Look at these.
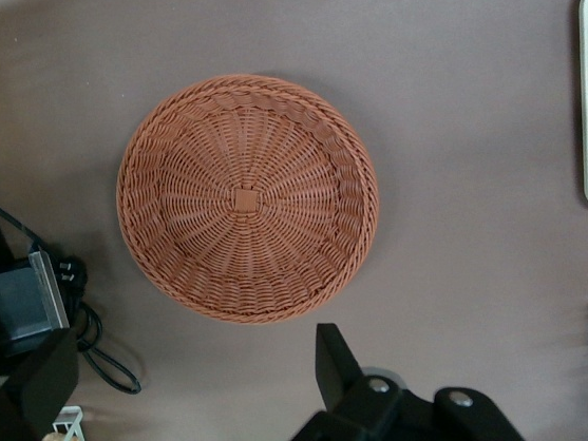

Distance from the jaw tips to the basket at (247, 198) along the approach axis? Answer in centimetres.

33.8 centimeters ahead.

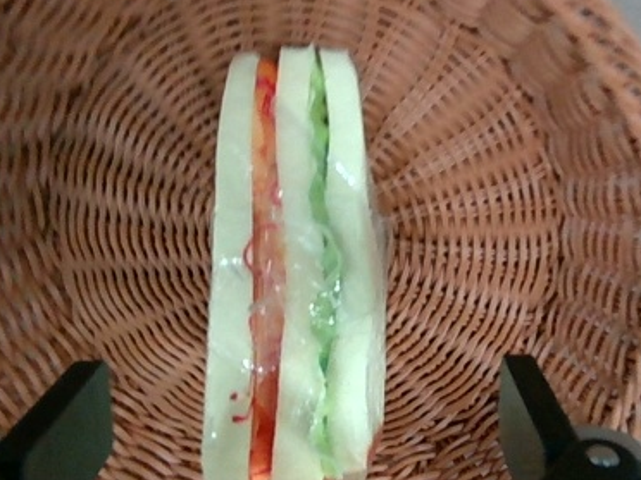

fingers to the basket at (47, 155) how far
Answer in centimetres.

Something like 18.4 centimeters.

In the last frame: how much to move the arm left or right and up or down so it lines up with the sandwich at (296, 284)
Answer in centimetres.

Go 1.7 centimeters left and 0.5 centimeters up.

